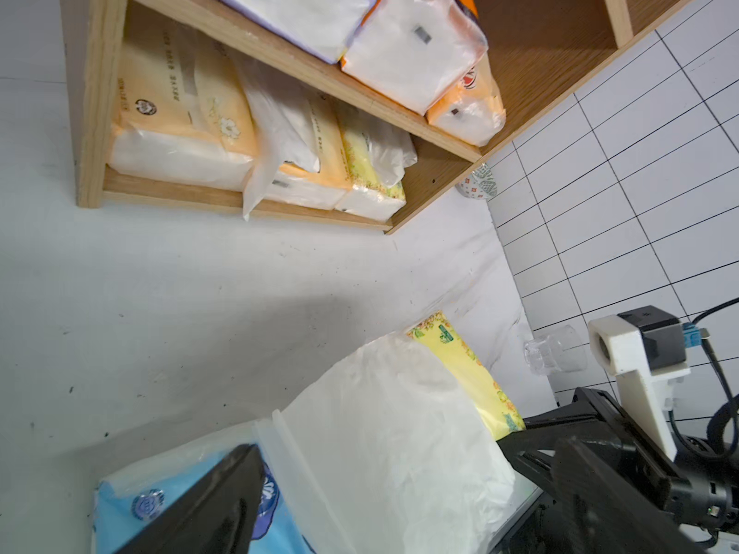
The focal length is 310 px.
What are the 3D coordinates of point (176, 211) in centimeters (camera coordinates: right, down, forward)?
(-16.4, -5.2, 28.3)

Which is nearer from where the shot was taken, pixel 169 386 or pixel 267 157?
pixel 169 386

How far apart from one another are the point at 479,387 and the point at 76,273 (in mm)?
287

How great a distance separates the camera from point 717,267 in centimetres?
50.0

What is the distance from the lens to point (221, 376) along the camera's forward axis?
25.6 centimetres

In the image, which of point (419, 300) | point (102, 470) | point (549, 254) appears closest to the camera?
point (102, 470)

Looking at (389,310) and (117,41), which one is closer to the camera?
(117,41)

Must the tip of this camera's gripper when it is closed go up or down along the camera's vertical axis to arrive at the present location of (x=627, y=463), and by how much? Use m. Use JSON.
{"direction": "down", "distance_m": 0.065}

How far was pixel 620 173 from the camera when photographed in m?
0.622

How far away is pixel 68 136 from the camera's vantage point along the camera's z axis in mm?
255

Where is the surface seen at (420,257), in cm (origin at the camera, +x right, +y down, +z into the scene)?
(8.6, -2.9, 49.9)

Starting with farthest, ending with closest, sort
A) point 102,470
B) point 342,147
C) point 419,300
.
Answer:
1. point 419,300
2. point 342,147
3. point 102,470

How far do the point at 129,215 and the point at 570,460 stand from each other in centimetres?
31.4

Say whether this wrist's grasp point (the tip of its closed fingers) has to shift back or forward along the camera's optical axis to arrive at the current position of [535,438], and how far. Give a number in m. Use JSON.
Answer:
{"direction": "forward", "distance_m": 0.121}

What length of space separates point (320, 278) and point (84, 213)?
19.3cm

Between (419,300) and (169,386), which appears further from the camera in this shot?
(419,300)

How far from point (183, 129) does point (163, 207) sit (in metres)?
0.074

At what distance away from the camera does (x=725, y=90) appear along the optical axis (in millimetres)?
505

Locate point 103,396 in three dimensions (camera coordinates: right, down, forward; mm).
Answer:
(-166, 71, 211)

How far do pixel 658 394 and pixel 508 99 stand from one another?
0.943 ft

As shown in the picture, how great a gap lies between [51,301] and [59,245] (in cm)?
3.7

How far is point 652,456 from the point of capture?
184 mm

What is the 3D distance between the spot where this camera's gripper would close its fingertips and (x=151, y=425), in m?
0.202

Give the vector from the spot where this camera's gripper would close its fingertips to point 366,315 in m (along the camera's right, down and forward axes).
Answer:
(-0.009, -0.007, 0.284)

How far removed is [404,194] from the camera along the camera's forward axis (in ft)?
1.391

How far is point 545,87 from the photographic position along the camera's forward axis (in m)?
0.292

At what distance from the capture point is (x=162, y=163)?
24.4cm
